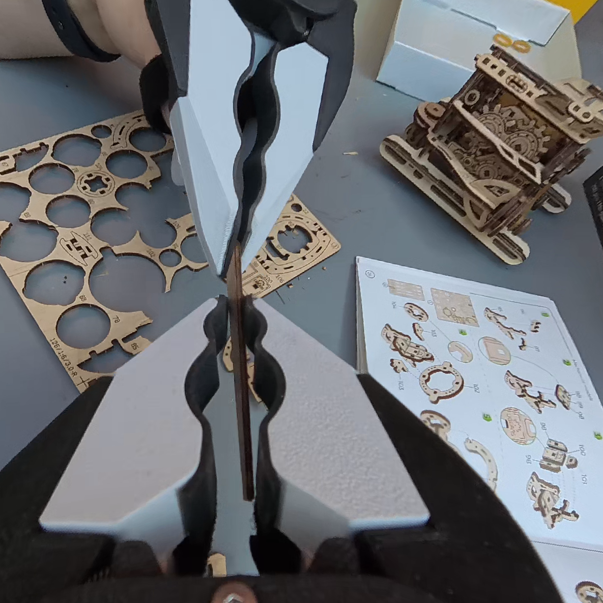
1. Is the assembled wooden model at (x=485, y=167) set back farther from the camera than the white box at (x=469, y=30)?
No
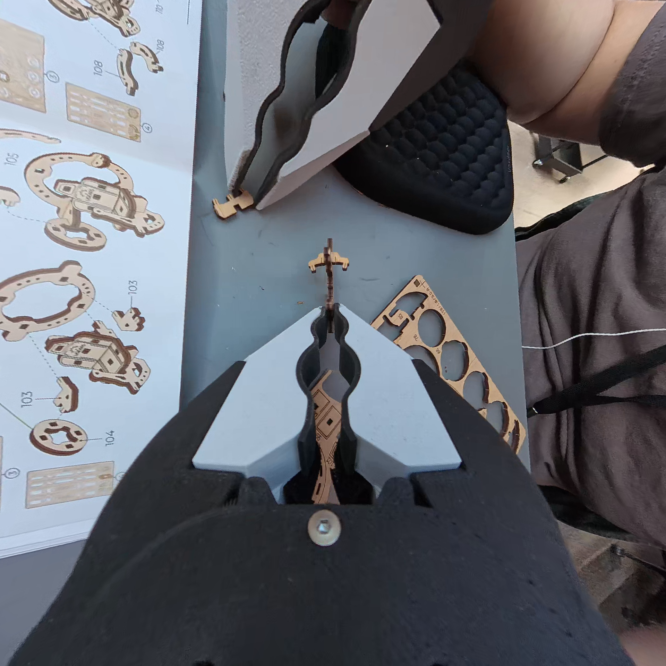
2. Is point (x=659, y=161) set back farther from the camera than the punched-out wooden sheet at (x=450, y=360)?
Yes
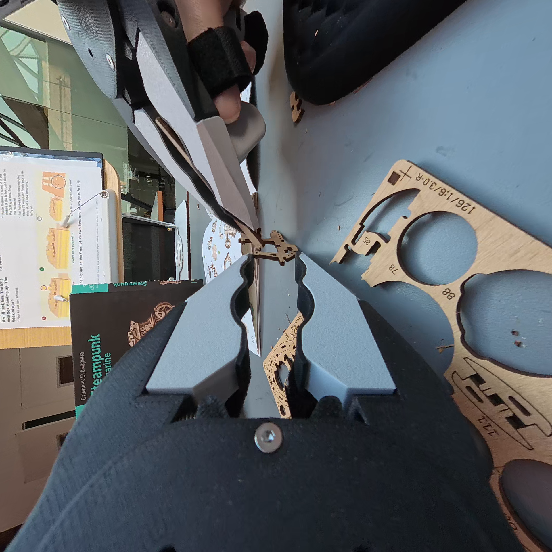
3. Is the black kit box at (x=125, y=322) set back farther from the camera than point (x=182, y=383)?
Yes
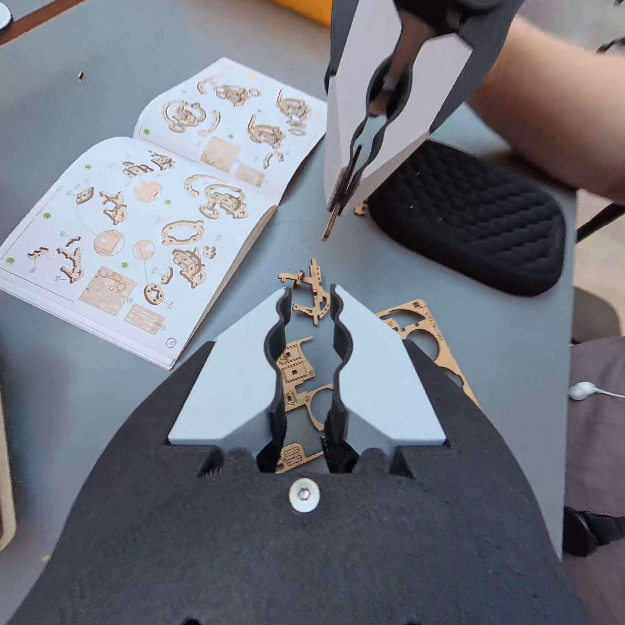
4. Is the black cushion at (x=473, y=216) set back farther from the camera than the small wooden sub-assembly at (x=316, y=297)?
Yes
